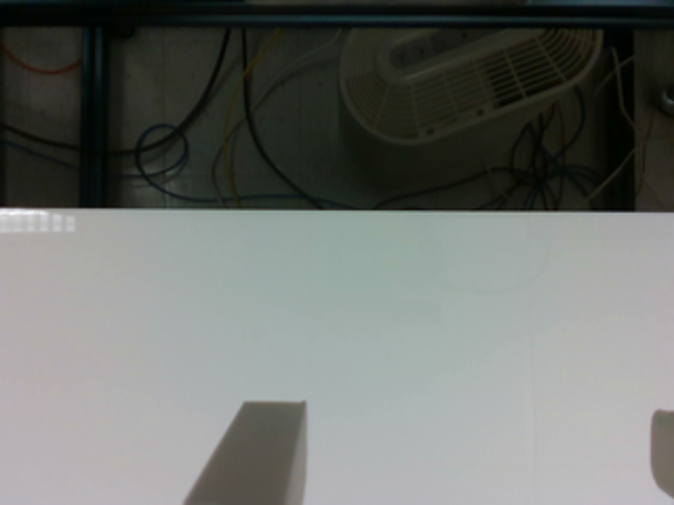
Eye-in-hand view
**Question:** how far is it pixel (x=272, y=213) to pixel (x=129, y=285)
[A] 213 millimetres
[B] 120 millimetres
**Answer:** [B]

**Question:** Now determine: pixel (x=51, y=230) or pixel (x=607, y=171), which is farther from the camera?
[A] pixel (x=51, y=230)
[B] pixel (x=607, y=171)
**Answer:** [B]

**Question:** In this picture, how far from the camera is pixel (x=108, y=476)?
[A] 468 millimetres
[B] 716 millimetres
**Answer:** [A]

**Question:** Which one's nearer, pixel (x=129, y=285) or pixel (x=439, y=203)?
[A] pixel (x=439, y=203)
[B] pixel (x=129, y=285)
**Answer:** [B]

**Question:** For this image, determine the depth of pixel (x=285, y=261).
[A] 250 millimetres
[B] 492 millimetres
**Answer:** [B]

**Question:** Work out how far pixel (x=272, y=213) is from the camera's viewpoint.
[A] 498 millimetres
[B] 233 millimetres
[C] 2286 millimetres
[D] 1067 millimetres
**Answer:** [A]

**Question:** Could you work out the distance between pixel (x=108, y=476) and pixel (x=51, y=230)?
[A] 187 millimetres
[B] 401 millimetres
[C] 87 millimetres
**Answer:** [A]

